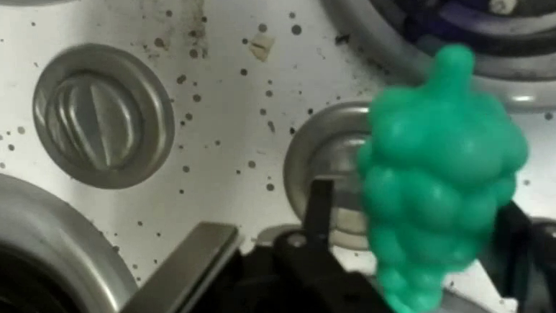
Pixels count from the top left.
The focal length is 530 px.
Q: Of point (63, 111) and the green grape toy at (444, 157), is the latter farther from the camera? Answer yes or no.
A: no
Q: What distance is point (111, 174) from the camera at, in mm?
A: Its depth is about 203 mm.
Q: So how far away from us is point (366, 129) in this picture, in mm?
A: 174 mm, roughly.
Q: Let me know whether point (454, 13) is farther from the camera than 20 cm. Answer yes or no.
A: no
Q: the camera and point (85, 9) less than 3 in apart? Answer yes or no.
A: no
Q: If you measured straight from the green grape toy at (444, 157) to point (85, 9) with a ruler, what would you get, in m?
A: ~0.136 m
